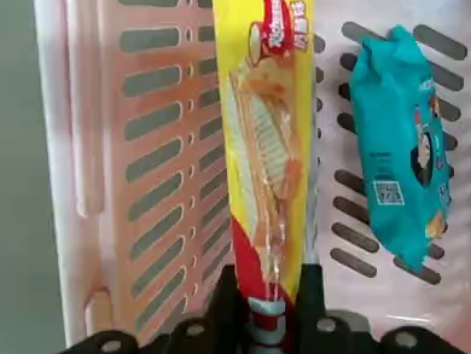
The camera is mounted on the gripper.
**Question:** Would the test x > width / 2 evaluate to true for the teal packet located at (405, 167)?
**Answer:** Yes.

**Question:** Ignoring the half of the frame that the teal packet located at (405, 167) is missing from, which half remains to look at, left or right?
**Answer:** Right.

